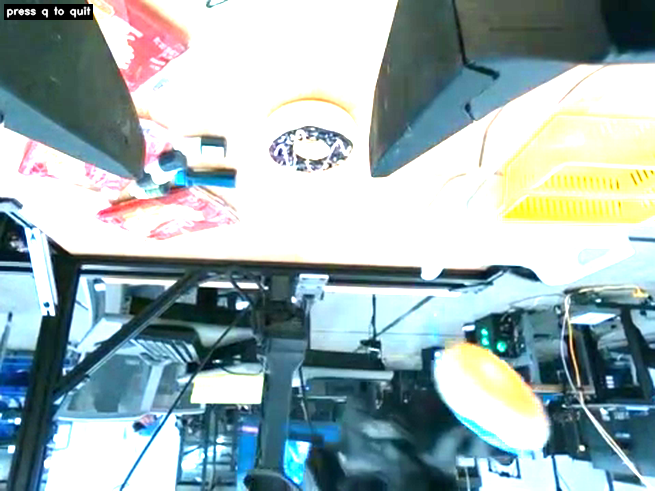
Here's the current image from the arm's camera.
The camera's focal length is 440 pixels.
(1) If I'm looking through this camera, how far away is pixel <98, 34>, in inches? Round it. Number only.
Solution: 3
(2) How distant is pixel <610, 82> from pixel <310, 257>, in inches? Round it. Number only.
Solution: 19
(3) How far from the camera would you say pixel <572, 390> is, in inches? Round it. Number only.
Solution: 152
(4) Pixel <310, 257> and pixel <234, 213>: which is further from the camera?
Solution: pixel <310, 257>
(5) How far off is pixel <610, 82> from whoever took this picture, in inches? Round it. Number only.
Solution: 14
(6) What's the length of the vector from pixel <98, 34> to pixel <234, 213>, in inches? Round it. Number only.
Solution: 19
